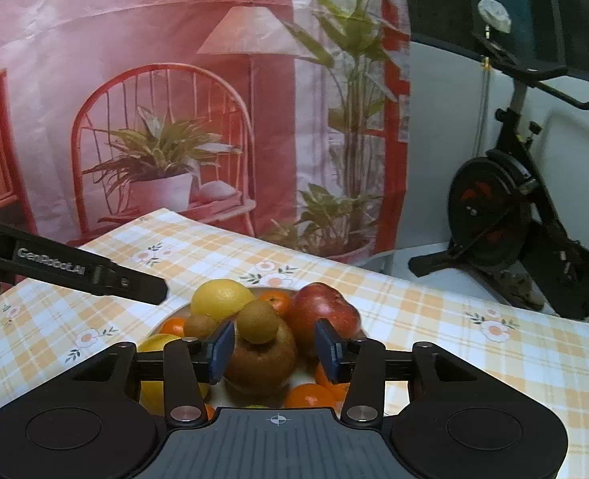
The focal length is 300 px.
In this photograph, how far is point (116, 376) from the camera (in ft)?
0.205

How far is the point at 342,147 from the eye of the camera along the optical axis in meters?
0.768

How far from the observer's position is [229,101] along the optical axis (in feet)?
1.952

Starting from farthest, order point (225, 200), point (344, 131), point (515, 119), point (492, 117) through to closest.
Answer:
point (492, 117) > point (515, 119) > point (344, 131) > point (225, 200)

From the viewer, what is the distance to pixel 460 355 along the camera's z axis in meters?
0.242

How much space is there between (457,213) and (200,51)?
118.6 cm

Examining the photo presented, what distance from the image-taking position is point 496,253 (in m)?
1.014

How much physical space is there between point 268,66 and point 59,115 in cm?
46.7

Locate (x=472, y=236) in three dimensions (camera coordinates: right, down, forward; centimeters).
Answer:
(77.0, -2.3, 112.7)

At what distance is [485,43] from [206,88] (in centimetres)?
99.7

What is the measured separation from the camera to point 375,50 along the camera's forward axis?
0.681 metres

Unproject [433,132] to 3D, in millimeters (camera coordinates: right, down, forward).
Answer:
(640, -492, 1207)

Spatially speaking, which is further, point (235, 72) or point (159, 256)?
point (235, 72)

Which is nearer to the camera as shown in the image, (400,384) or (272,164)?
(400,384)

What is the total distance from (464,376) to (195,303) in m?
0.224

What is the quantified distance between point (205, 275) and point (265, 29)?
0.550 m

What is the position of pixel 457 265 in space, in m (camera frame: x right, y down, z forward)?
(0.763, 0.114, 1.250)

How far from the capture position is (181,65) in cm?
51.3

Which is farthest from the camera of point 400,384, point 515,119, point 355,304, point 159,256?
point 515,119

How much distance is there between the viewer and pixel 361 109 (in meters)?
0.743

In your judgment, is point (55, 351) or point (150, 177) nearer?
point (55, 351)

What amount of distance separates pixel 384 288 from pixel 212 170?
46.8 cm

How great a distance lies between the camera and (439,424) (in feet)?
0.159
